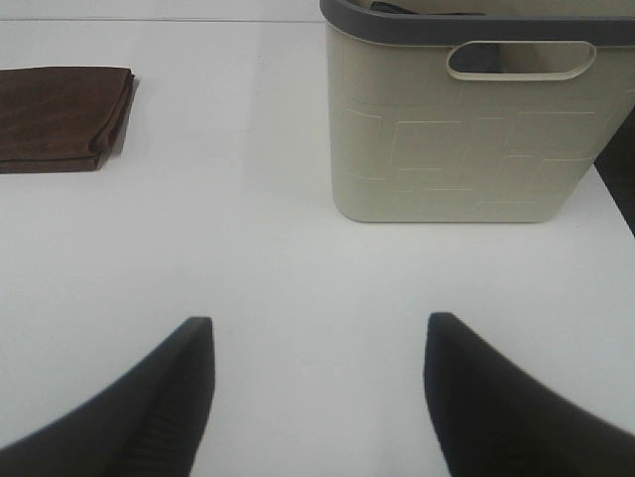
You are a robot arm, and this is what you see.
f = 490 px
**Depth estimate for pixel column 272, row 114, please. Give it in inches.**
22.9 inches.

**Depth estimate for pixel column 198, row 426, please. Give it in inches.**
4.1 inches.

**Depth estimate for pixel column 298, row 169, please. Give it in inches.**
20.6 inches.

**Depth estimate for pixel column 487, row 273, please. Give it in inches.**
17.3 inches.

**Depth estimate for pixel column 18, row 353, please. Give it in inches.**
15.0 inches.

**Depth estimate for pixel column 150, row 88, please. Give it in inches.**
23.9 inches.

